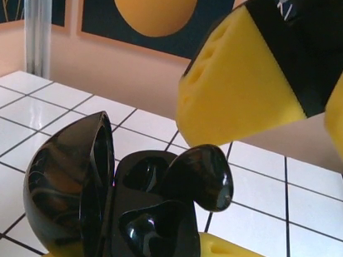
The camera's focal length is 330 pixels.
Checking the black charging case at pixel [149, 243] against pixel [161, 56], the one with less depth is the black charging case at pixel [149, 243].
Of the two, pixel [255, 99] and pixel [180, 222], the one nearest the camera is pixel [180, 222].
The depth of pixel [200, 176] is 81 millimetres.
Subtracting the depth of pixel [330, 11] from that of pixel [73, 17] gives 571 millimetres.
